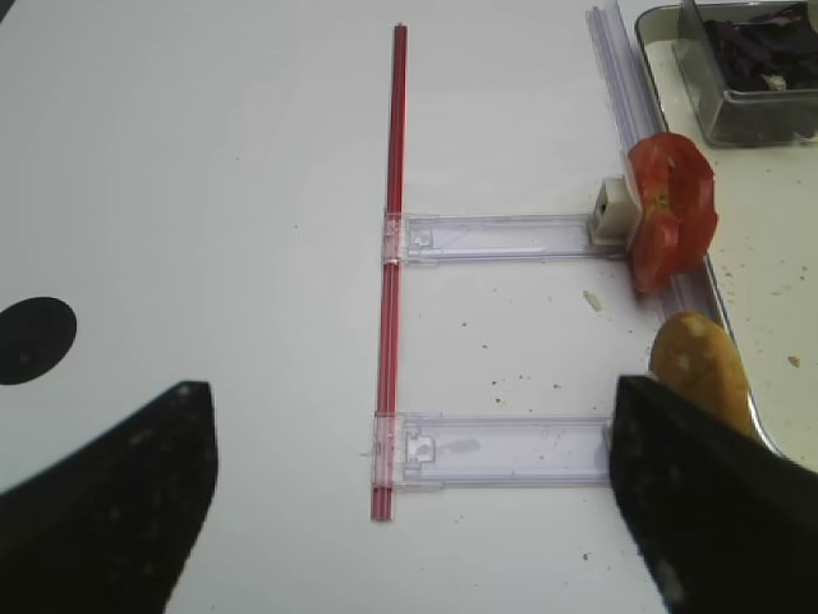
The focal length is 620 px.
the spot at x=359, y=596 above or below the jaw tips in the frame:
Below
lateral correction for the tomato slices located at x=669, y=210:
Right
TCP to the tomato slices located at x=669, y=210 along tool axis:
9.0 inches
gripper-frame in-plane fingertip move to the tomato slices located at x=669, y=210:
5.6 inches right / 0.8 inches down
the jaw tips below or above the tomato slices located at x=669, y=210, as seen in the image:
Below
